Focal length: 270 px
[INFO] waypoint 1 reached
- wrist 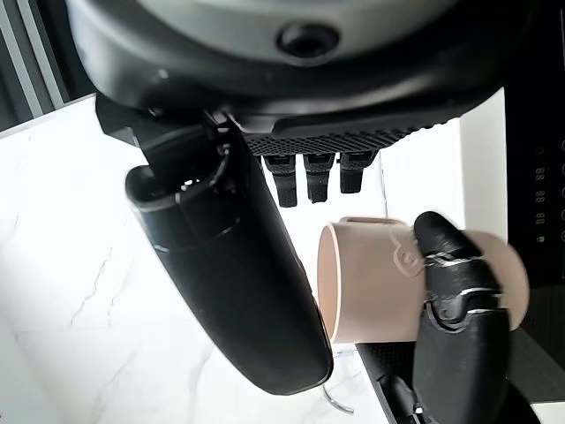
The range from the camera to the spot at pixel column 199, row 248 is 6 cm.
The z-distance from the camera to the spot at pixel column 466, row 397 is 12 cm.
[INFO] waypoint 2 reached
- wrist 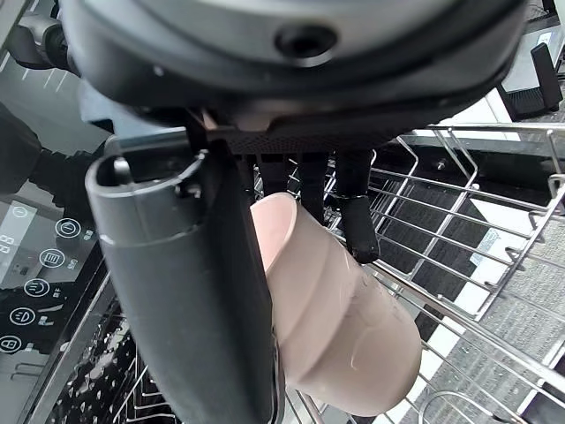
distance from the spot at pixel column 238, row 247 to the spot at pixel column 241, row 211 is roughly 1 cm
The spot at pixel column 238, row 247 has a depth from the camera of 6 cm.
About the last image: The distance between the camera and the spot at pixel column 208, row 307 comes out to 6 cm.
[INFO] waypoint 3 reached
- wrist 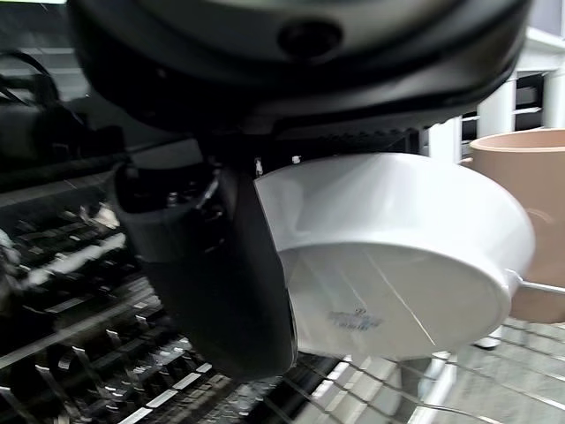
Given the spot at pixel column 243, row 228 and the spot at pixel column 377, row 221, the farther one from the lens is the spot at pixel column 377, row 221.
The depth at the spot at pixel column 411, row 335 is 14 cm.
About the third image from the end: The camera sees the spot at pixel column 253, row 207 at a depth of 6 cm.
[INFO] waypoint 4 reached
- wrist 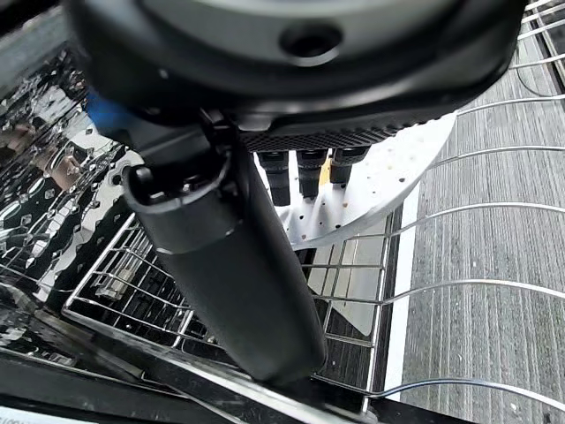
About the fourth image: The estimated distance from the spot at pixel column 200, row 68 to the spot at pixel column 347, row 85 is 3 cm.
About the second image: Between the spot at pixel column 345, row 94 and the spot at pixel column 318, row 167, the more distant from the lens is the spot at pixel column 318, row 167.
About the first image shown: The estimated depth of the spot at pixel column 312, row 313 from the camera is 8 cm.
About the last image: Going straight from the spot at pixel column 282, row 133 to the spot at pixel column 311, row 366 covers 9 cm.
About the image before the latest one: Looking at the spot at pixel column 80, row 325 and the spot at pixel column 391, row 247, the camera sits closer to the spot at pixel column 391, row 247.
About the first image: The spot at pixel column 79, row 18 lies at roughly 4 cm from the camera.
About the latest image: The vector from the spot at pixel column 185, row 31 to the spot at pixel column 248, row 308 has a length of 7 cm.
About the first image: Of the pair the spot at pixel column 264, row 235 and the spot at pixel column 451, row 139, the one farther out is the spot at pixel column 451, row 139.
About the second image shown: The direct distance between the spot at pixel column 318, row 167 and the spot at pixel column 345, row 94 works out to 10 cm.
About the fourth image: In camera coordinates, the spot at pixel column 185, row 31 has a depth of 4 cm.
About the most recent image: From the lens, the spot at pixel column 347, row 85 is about 5 cm away.
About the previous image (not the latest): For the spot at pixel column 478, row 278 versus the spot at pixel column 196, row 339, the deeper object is the spot at pixel column 478, row 278.
